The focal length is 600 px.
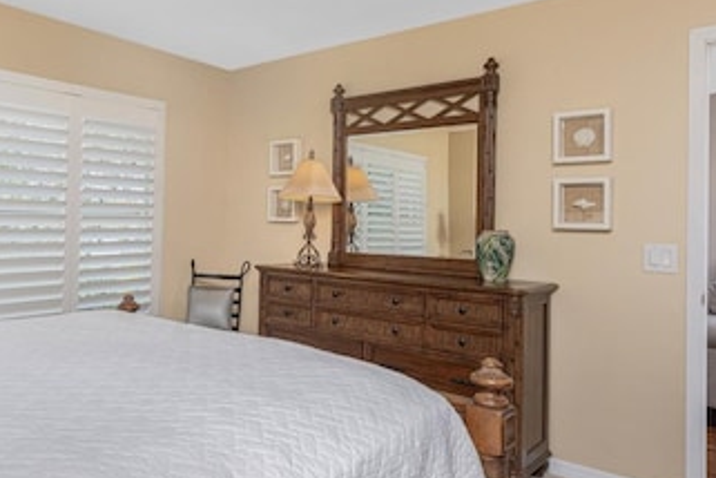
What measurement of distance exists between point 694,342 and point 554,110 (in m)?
1.27

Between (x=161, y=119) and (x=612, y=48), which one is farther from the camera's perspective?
(x=161, y=119)

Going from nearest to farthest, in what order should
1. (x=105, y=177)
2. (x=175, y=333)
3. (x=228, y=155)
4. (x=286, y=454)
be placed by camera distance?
1. (x=286, y=454)
2. (x=175, y=333)
3. (x=105, y=177)
4. (x=228, y=155)

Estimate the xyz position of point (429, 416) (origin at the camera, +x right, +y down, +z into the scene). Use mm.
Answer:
(151, 410, 1464)

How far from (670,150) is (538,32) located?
891 mm

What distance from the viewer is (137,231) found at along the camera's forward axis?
391 cm

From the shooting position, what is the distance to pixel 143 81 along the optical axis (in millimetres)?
3916

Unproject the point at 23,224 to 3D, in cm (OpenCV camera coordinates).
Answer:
(-196, -8, 324)

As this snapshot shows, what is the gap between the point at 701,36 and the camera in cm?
297

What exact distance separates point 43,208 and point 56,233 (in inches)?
6.8

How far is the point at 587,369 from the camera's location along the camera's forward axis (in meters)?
3.27

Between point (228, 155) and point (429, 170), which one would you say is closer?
point (429, 170)

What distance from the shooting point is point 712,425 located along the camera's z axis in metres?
4.31

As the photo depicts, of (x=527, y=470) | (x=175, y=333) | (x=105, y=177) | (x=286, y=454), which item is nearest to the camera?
(x=286, y=454)

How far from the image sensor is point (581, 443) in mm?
3285

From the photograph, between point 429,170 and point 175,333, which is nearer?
point 175,333

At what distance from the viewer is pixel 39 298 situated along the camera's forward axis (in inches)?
131

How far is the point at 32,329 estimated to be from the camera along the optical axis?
186 cm

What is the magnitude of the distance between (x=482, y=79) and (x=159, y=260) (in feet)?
7.86

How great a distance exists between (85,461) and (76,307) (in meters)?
2.93

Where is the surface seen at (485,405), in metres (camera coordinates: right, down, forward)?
(0.32, 0.45, 1.72)

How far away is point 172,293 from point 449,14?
2.58 metres

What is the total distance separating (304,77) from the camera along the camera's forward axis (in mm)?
4212
